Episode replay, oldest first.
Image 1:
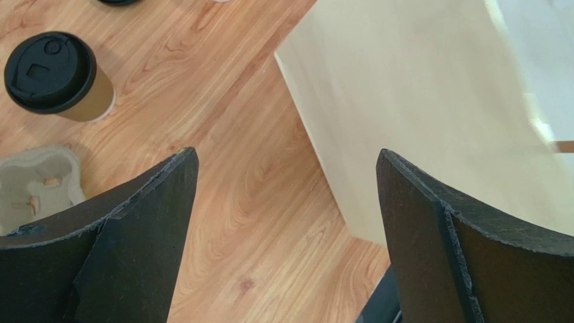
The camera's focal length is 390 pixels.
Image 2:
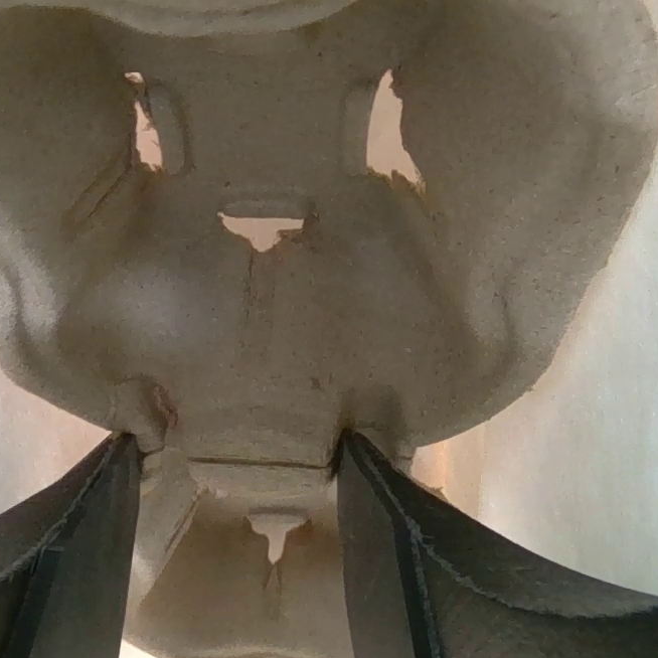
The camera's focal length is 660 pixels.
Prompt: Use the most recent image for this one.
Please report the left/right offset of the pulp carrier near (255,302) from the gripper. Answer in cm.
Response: 0.3 cm right

